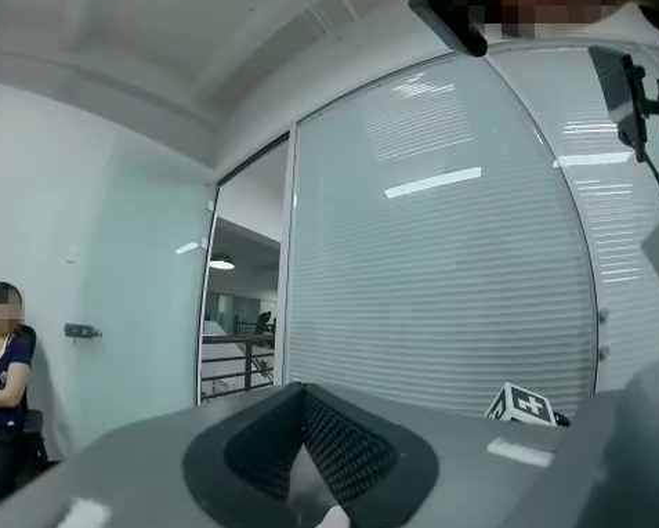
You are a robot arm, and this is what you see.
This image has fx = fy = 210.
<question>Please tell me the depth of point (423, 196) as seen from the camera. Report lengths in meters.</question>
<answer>Point (423, 196) appears at a camera distance of 0.740 meters.</answer>
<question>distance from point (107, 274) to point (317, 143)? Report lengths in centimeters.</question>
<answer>The Euclidean distance from point (107, 274) to point (317, 143) measures 156.4 centimeters.</answer>
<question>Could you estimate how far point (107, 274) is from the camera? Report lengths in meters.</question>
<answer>The depth of point (107, 274) is 0.915 meters.</answer>
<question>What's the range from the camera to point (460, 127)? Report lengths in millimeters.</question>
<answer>Point (460, 127) has a depth from the camera of 712 millimeters.</answer>
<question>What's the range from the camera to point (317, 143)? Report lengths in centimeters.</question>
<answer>In this image, the depth of point (317, 143) is roughly 110.6 centimeters.</answer>
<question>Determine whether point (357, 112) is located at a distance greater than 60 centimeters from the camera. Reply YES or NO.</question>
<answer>YES.</answer>
